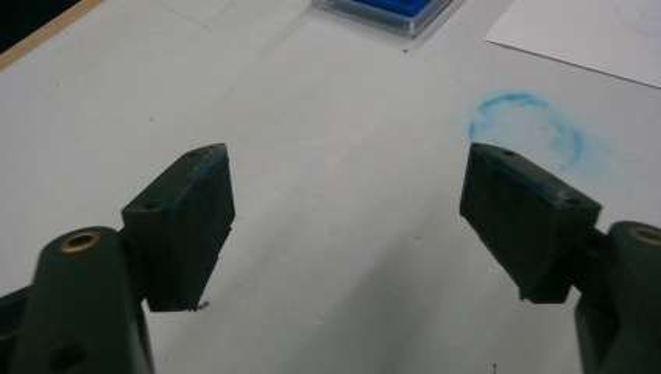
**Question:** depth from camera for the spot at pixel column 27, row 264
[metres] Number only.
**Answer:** 0.181

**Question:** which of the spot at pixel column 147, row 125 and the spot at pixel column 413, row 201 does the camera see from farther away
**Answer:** spot at pixel column 147, row 125

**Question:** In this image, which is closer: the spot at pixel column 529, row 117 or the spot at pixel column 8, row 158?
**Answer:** spot at pixel column 529, row 117

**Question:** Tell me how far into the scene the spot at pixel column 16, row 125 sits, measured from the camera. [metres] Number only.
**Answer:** 0.253

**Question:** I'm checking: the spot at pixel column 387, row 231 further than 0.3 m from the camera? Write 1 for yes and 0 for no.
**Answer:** 0

